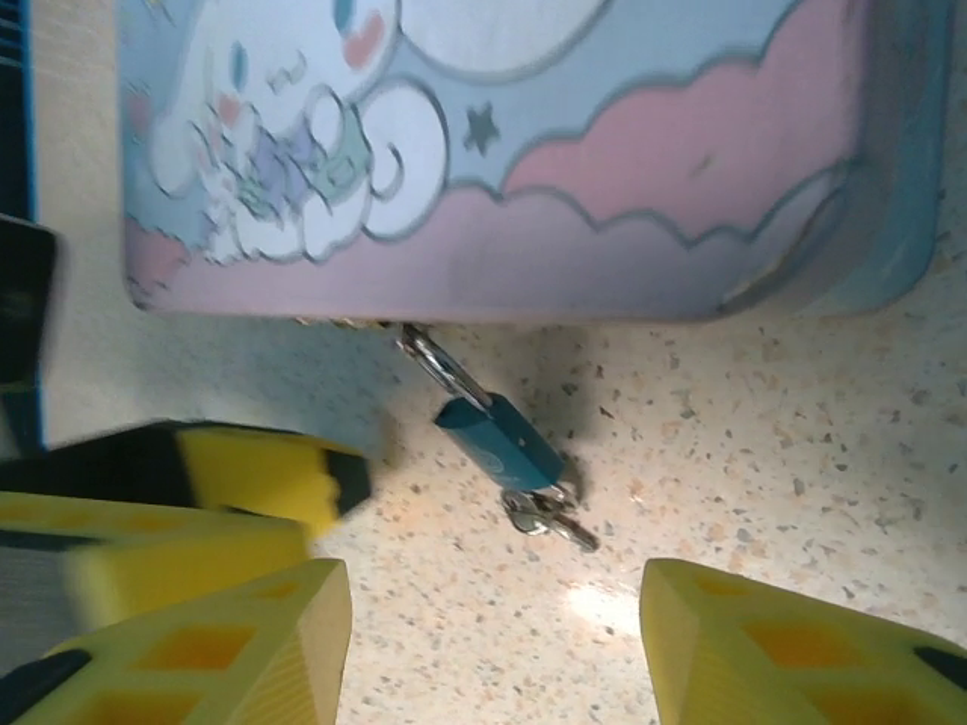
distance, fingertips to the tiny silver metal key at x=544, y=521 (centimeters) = 6.6
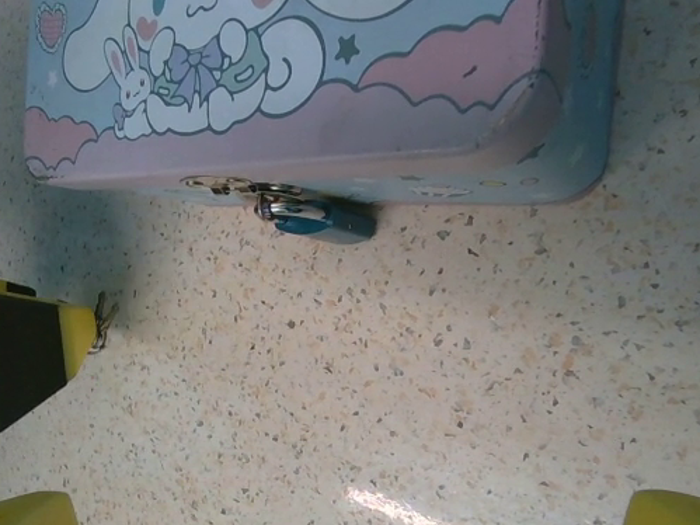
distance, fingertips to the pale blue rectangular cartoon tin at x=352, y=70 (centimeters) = 8.4
